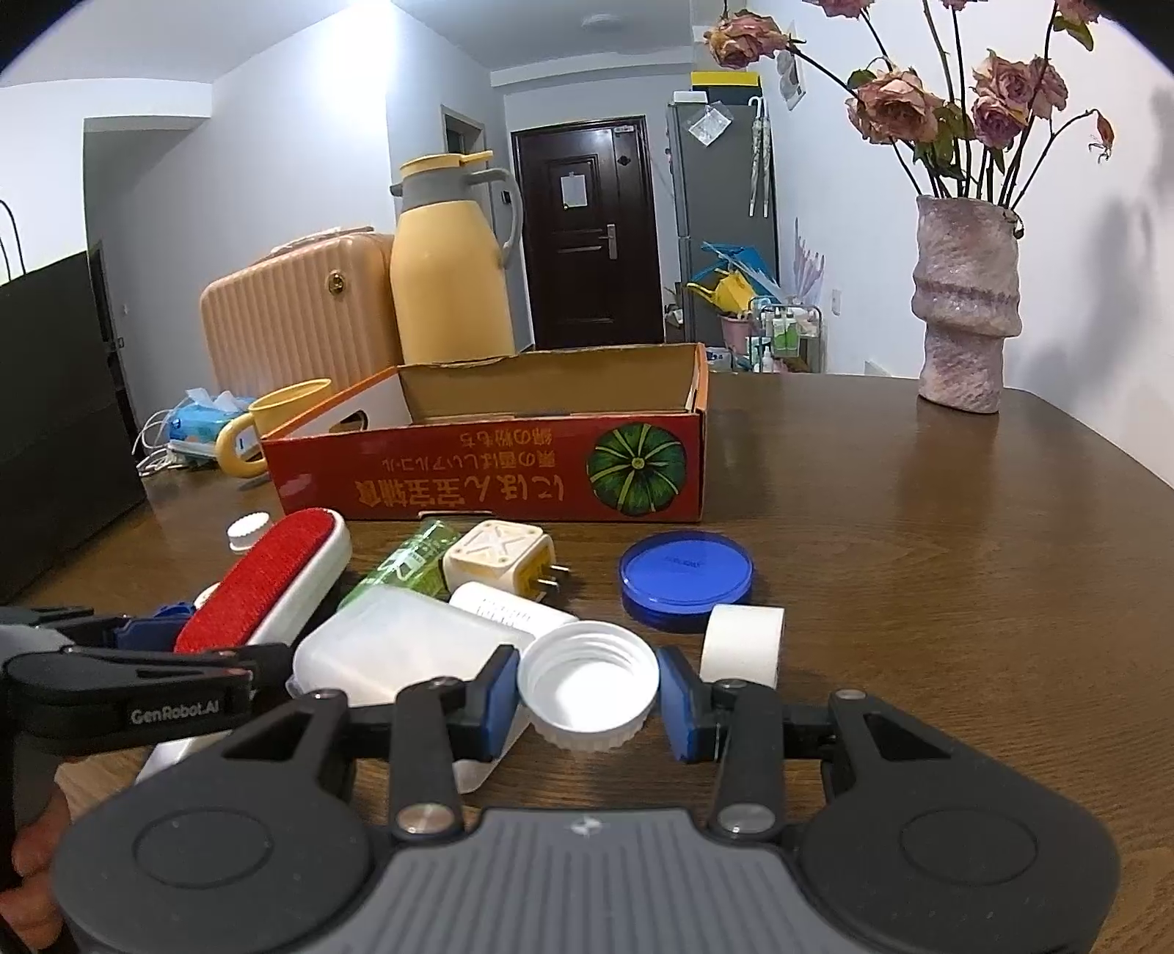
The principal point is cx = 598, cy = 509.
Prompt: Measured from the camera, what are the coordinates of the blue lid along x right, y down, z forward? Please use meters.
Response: (0.041, 0.023, 0.262)

